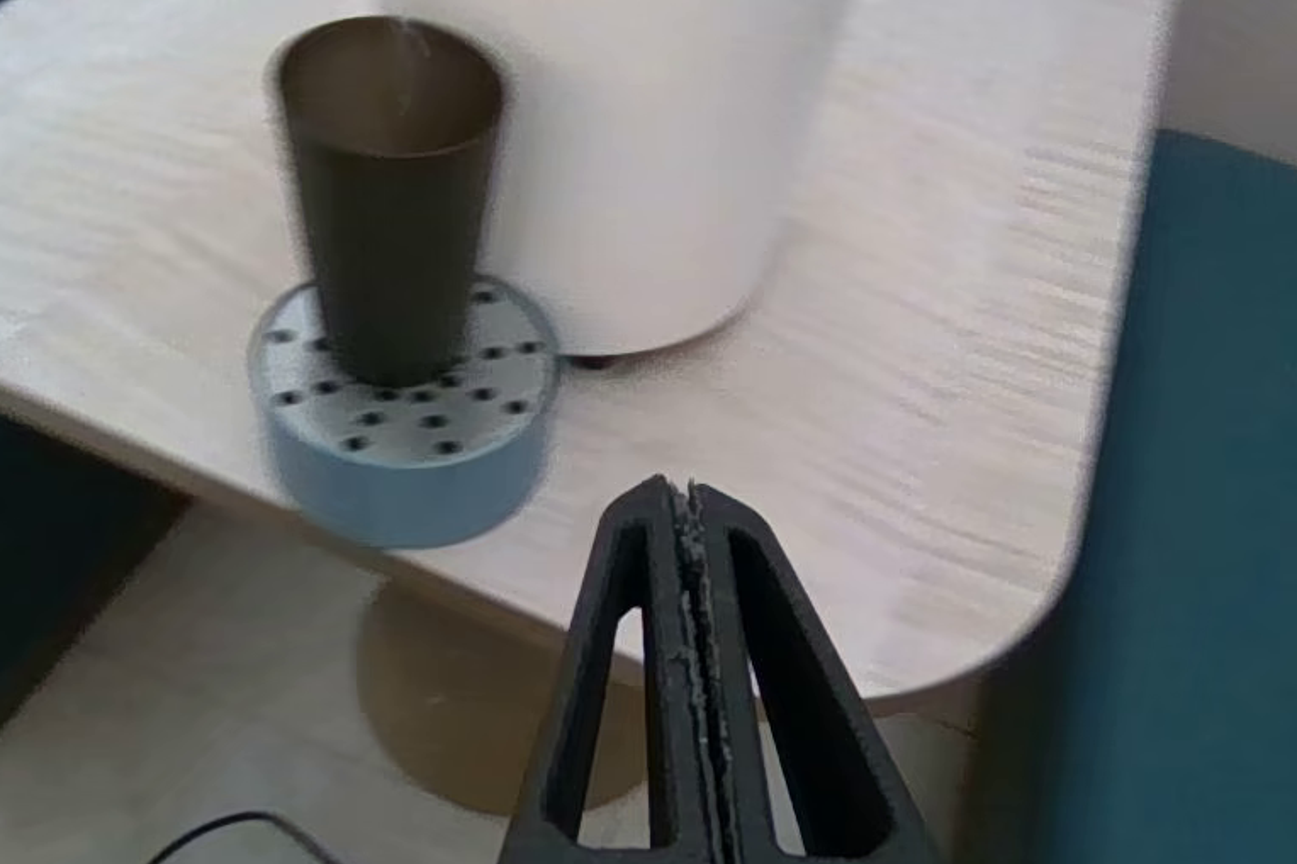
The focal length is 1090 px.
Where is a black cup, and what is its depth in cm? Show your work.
Position in the image: (389, 85)
Endpoints: (301, 217), (490, 180)
Span in pixels = sqrt((490 - 301)^2 + (217 - 180)^2) = 193 px
Actual span ≈ 6.3 cm
Depth = focal length * actual span / span in pixels = 1090 * 6.3 / 193 = 35.6 cm
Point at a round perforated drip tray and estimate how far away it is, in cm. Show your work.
Position in the image: (411, 464)
Endpoints: (265, 419), (549, 408)
Span in pixels = sqrt((549 - 265)^2 + (419 - 408)^2) = 284 px
Actual span ≈ 10.8 cm
Depth = focal length * actual span / span in pixels = 1090 * 10.8 / 284 = 41.5 cm
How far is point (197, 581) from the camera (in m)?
1.284
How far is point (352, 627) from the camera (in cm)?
126.3
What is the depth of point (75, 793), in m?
1.119
